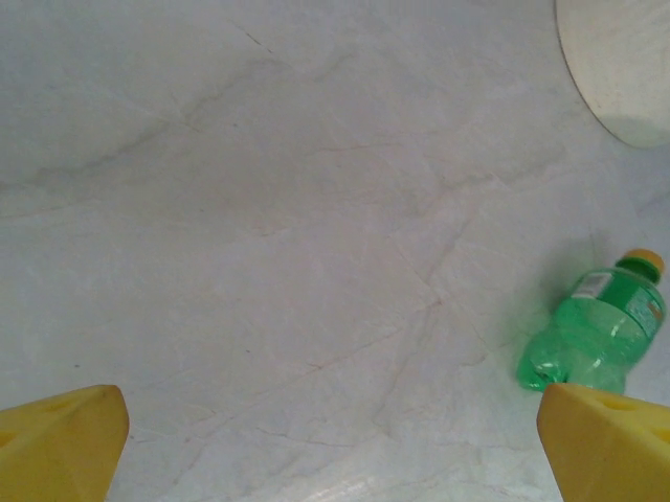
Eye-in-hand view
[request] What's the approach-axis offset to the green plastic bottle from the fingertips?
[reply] 153 mm
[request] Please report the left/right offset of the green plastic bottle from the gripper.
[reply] Right by 181 mm
